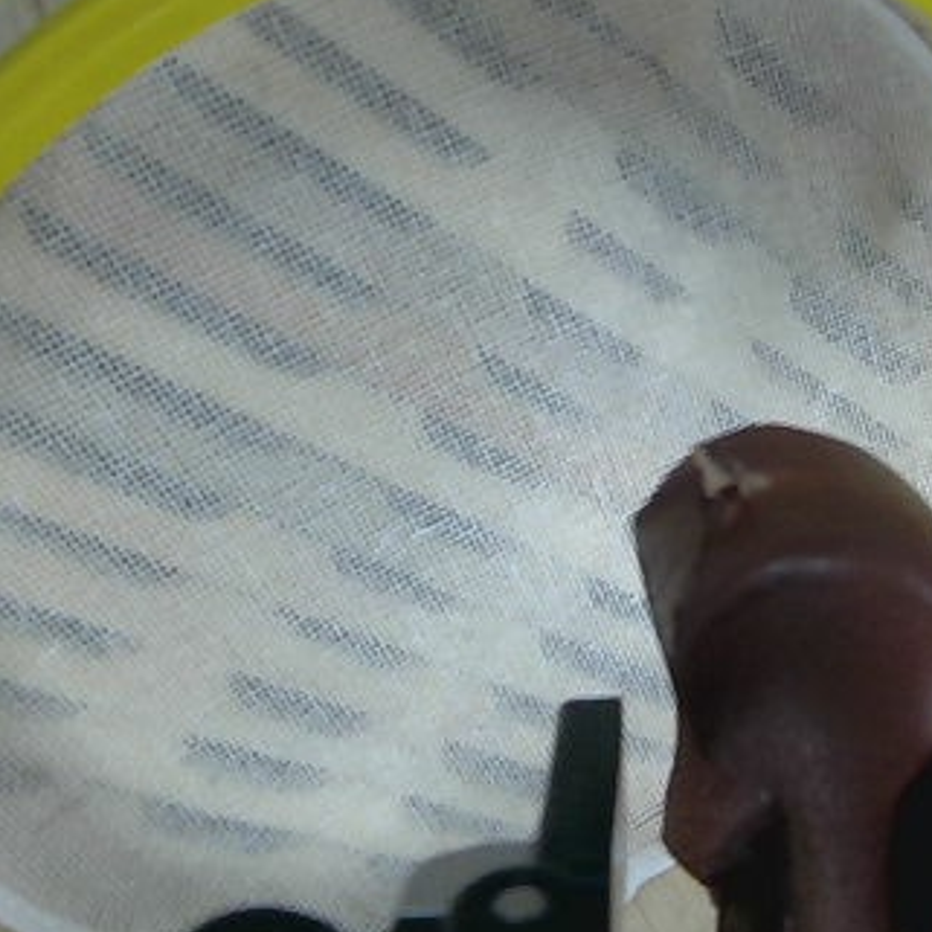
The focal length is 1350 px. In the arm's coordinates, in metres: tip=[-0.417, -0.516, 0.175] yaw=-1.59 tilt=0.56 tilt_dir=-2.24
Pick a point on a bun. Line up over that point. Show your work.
Bun: pixel (805, 660)
Spot straight below the gripper: (756, 784)
Gap right in the picture: about 0.002 m
Gap up in the picture: about 0.023 m
Picture right, in the arm's axes = (cos(yaw), sin(yaw)) = (cos(-1.59), sin(-1.59)) = (-0.019, -1.000)
Picture up, in the arm's axes = (-sin(yaw), cos(yaw)) = (1.000, -0.019)
Move = gap right * picture right + gap up * picture up = 0.002 * (-0.019, -1.000) + 0.023 * (1.000, -0.019) = (0.023, -0.002) m
Goal = tip + move = (-0.417, -0.516) + (0.023, -0.002) = (-0.394, -0.518) m
Distance to move = sqrt(0.023^2 + (-0.002)^2) = 0.023 m
Lined up before moving (within 0.02 m)? 0.023 >= 0.02, so no
